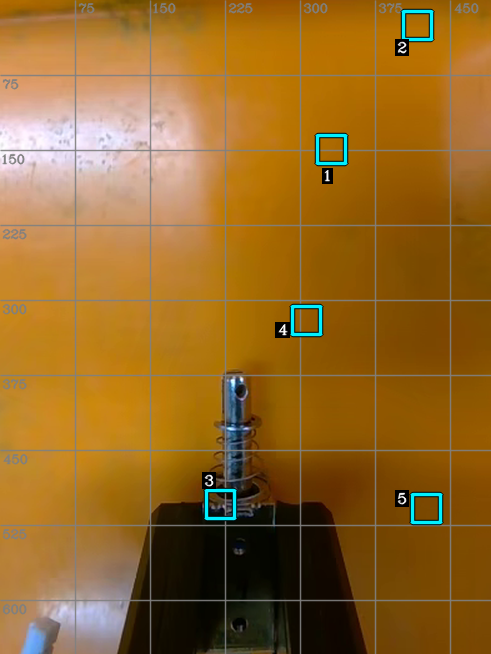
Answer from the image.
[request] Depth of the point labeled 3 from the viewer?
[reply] 0.098 meters
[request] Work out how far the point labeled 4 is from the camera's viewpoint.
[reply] 0.102 meters
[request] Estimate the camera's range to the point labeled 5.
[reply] 0.113 meters
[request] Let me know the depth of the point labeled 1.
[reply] 0.094 meters
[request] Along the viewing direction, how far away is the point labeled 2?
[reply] 0.087 meters
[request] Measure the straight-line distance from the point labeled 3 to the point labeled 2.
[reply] 0.099 meters
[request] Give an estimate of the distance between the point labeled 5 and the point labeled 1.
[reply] 0.082 meters
